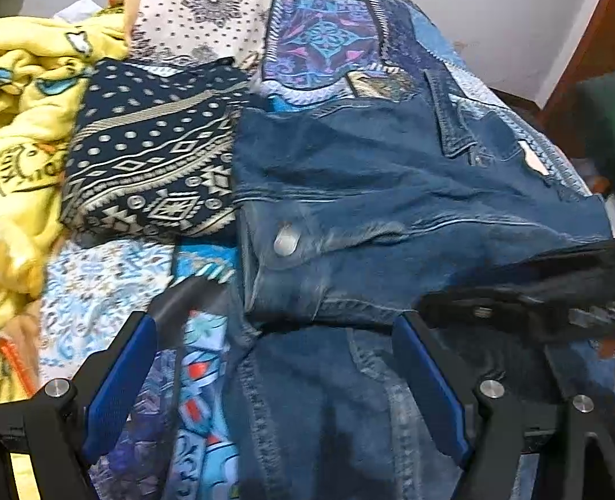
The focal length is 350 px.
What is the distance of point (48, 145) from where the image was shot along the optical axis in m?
0.281

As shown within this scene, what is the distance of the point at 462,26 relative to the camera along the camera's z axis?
56.56 inches

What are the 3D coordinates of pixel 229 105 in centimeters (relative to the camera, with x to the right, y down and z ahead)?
(-8.4, -15.8, 35.6)

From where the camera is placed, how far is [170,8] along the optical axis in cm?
40.9

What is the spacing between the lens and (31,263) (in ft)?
0.686

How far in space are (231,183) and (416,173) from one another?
0.173m

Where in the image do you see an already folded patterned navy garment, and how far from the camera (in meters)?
(160, 158), 0.294 meters

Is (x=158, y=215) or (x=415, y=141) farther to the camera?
(x=415, y=141)

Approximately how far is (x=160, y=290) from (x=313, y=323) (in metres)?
0.128

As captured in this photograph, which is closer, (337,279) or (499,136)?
(337,279)

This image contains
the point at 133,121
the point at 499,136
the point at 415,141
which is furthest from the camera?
the point at 499,136

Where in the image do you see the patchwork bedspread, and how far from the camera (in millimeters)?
(331, 27), 510 millimeters

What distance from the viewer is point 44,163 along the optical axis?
25.6 cm

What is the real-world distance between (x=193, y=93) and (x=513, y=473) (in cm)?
42.8

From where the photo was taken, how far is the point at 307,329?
227 mm

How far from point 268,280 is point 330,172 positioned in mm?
116

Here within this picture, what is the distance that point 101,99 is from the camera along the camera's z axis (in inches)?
11.53

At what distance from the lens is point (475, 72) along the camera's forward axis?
5.593 feet

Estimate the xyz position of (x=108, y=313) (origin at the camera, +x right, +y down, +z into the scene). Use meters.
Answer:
(-0.154, 0.052, 0.240)
